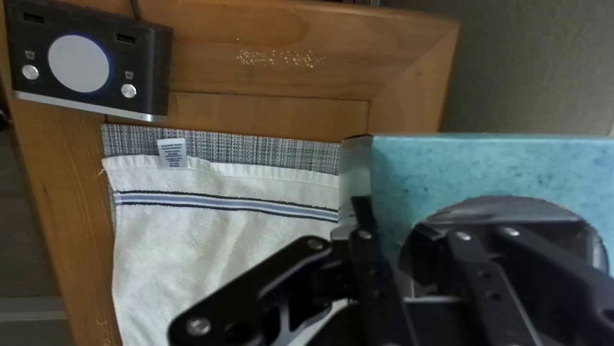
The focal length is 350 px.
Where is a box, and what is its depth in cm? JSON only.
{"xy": [498, 167], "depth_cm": 14.0}
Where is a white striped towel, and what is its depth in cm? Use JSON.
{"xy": [211, 240], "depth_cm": 39.2}
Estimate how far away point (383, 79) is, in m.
0.349
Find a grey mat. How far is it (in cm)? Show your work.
Location: (250, 149)
Opposite edges: (218, 162), (220, 133)
Size in pixels = sqrt((220 - 218)^2 + (162 - 133)^2) = 29 px
True size: about 3.1 cm
Depth = focal length * true size / size in pixels = 350 * 3.1 / 29 = 37.4 cm
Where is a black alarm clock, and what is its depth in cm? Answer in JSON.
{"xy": [86, 62], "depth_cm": 24.6}
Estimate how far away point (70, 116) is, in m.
0.325
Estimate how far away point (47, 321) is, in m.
1.052
